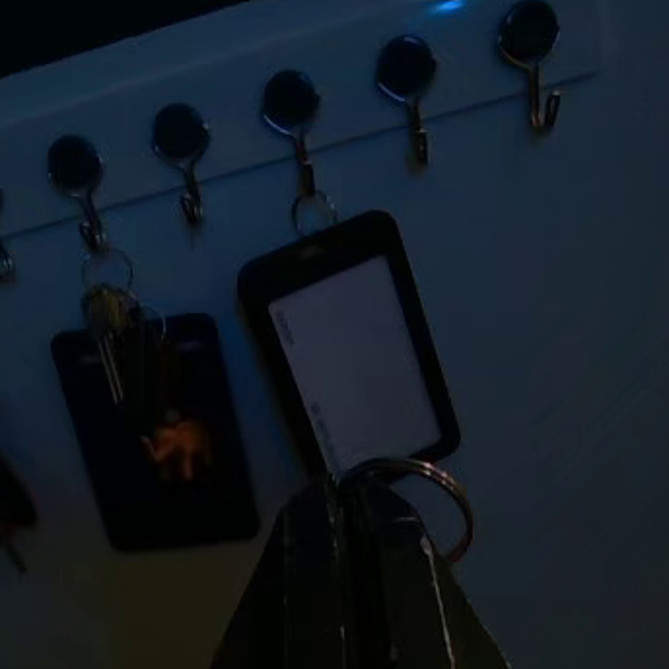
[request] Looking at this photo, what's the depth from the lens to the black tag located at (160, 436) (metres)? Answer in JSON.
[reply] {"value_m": 0.274}
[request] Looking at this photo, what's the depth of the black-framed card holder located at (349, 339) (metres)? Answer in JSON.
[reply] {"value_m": 0.266}
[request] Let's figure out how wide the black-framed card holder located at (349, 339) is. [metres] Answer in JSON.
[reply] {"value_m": 0.056}
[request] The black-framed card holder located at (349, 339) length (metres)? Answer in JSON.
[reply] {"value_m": 0.080}
